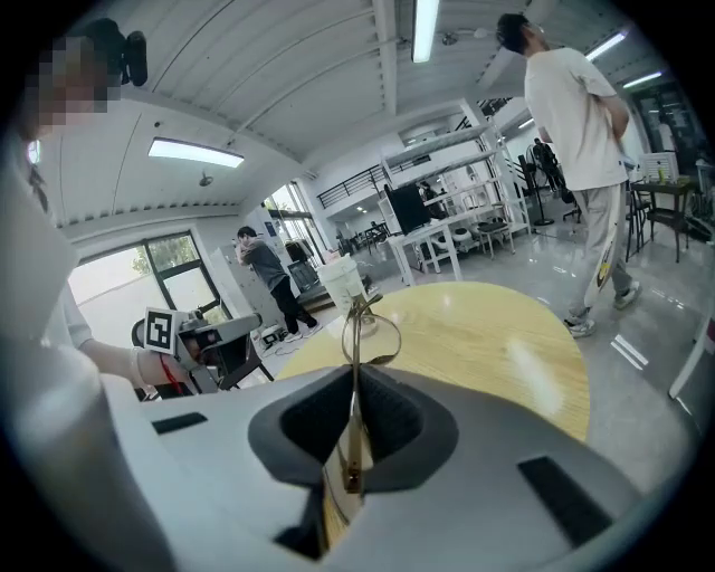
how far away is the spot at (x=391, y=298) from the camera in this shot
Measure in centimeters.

Approximately 53.6 centimeters

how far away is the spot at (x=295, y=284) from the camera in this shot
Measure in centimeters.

Approximately 387.8 centimeters

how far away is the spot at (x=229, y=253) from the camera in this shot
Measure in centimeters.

Approximately 251.7 centimeters

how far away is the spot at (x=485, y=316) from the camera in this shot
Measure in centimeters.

Approximately 27.8 centimeters

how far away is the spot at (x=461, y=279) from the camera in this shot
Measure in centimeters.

Approximately 161.2 centimeters

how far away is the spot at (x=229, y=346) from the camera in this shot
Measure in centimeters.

Approximately 25.3 centimeters

